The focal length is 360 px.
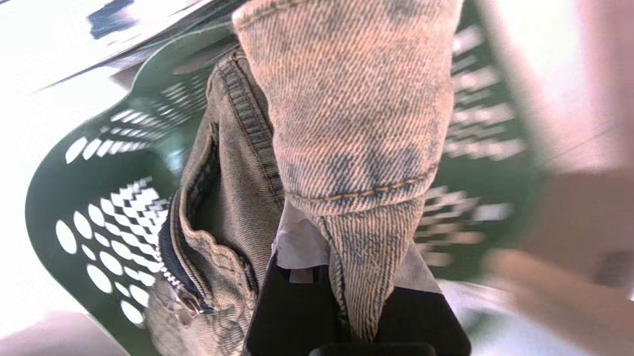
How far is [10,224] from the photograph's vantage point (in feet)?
1.54

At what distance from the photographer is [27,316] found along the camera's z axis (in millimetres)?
489

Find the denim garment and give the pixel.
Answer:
[353,110]

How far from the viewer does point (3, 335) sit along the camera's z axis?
0.48 meters

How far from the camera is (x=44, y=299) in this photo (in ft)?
1.62

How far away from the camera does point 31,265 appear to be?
1.593 ft

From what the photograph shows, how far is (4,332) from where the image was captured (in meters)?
0.48
